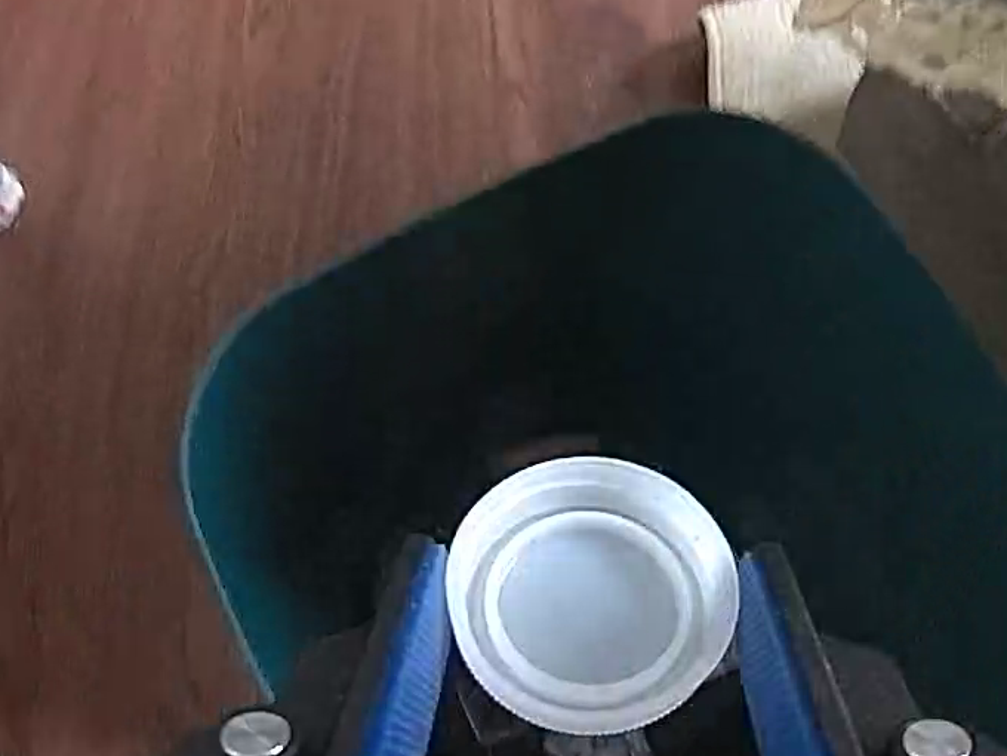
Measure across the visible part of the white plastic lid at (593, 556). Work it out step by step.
Physical size ≈ 3.8 cm
Opposite edges: (593, 455), (593, 737)
Apparent size = 737 - 455 = 282 px
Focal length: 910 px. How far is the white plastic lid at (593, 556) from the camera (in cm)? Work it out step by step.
Distance from the camera = focal length * physical size / apparent size = 910 * 3.8 / 282 = 12.3 cm
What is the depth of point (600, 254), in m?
0.34
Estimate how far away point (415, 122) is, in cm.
60.2
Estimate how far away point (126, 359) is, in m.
0.51
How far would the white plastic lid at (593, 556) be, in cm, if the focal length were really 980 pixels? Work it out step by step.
Distance from the camera = focal length * physical size / apparent size = 980 * 3.8 / 282 = 13.2 cm
